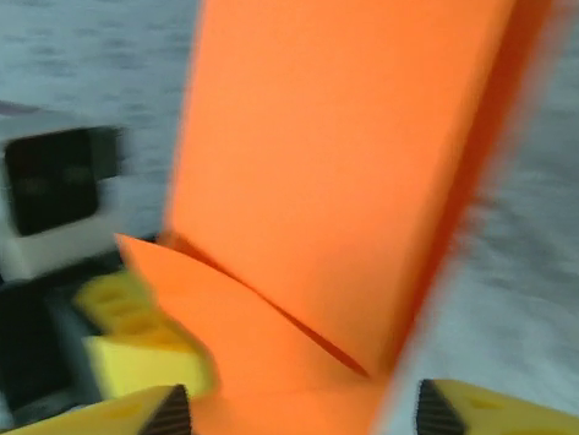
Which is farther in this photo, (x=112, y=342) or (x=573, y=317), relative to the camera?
(x=573, y=317)

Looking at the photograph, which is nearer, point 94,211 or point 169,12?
point 94,211

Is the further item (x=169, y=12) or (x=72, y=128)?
(x=169, y=12)

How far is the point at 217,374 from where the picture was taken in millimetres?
160

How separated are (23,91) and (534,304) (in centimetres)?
63.9

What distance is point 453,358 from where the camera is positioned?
41.1 centimetres

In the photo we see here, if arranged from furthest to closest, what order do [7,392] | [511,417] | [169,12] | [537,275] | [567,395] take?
[169,12]
[537,275]
[567,395]
[7,392]
[511,417]

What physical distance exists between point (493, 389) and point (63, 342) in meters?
0.32

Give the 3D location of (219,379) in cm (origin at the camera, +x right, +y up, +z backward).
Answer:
(-2.4, -5.5, -16.1)

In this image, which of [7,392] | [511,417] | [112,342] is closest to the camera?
[511,417]

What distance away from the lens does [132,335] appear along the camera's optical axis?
0.16 m

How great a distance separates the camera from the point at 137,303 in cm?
17.8

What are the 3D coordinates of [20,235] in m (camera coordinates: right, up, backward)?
(-0.106, -0.007, -0.188)

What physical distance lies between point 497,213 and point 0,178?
402 mm

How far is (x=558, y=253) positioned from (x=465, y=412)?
1.196 ft

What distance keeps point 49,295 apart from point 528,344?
13.43 inches

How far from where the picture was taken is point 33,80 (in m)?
0.62

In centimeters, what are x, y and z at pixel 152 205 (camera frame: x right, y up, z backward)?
(-21.4, 1.9, -75.2)

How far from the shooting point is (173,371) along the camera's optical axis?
0.16 m

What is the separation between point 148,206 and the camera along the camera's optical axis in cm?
74.9

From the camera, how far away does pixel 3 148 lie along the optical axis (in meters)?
0.18

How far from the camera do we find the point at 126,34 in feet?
2.13

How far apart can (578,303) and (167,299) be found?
0.32 m
